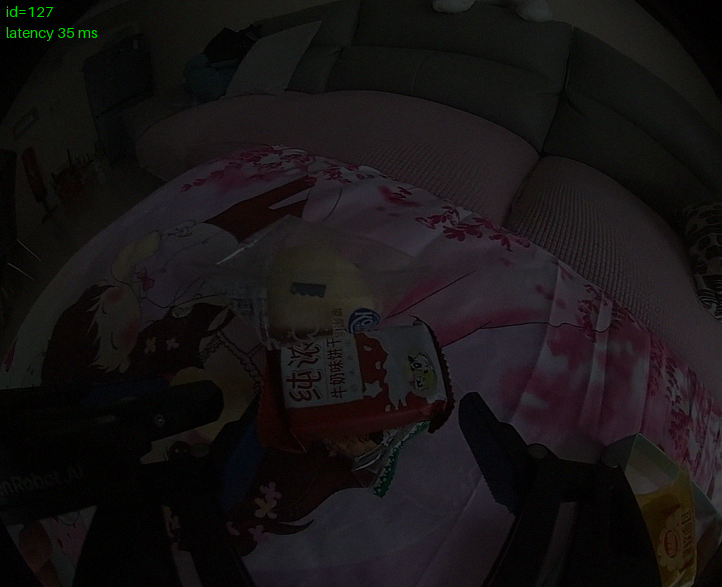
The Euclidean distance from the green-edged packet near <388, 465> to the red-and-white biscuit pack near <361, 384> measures 1.8 inches.
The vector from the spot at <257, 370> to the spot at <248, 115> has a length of 28.4 inches.
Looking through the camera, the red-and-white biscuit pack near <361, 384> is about 4.0 inches away.
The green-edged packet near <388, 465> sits 4.5 inches from the camera.
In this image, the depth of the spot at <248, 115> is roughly 21.0 inches.
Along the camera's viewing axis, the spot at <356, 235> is 8.1 inches out.
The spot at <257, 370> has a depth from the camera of 5.8 inches.
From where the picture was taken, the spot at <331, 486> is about 4.5 inches away.
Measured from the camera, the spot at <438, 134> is 16.0 inches away.
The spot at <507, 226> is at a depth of 11.9 inches.
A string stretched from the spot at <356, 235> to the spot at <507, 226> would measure 8.5 inches.
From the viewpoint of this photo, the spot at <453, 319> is 6.6 inches away.
